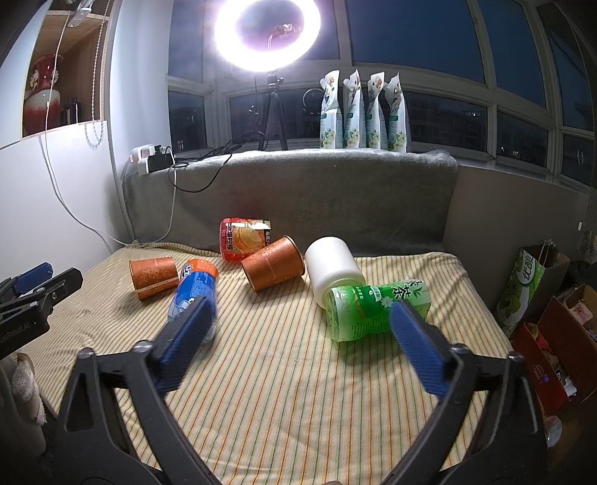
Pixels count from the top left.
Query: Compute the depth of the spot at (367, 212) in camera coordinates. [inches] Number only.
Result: 17.6
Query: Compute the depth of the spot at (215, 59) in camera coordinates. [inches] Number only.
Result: 36.9
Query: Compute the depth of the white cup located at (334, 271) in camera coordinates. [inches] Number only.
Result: 11.2
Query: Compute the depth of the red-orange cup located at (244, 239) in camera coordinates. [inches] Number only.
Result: 16.3
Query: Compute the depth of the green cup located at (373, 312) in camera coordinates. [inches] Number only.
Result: 9.0
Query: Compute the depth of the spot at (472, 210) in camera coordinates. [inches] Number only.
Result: 15.9
